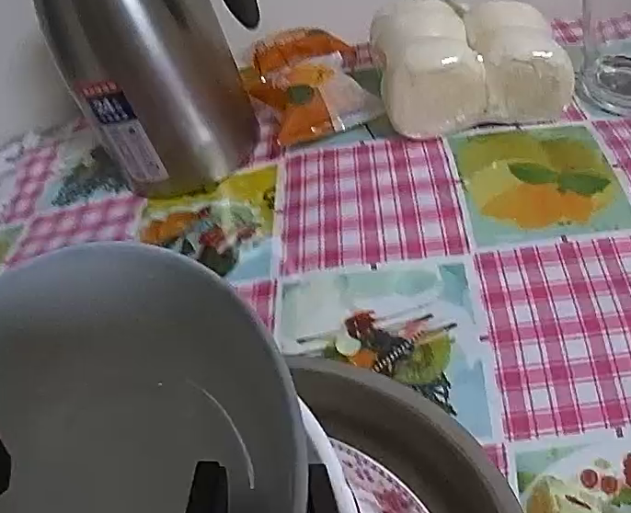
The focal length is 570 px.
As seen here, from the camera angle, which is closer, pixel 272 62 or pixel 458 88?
pixel 458 88

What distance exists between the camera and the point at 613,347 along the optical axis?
0.27 m

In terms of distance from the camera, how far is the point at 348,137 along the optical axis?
0.44 metres

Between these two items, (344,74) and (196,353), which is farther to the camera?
(344,74)

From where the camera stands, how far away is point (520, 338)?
29.1 cm

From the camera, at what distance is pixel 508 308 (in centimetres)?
30.5

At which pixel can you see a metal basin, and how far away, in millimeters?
[461, 455], 197 millimeters

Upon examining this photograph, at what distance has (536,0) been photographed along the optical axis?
515mm

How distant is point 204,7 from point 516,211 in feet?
0.84

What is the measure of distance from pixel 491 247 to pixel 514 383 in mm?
93

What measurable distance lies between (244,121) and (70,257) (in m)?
0.33

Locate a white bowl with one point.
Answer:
[339,474]

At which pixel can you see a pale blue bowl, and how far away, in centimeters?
[93,381], 14.3 centimeters

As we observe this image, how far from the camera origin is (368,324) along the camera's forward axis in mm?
319

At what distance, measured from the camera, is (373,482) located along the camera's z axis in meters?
0.20

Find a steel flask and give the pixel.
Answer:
(139,51)

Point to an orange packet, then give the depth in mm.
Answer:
[304, 87], 423 mm

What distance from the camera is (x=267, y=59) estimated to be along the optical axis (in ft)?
1.56

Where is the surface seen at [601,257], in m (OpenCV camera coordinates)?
(0.173, -0.004, 0.313)

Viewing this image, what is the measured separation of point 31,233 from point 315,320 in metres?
0.29

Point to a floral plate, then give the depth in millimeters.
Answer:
[387, 510], 200 millimeters

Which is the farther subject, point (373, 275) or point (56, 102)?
point (56, 102)

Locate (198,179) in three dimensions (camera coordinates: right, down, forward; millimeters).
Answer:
(-90, -61, 430)
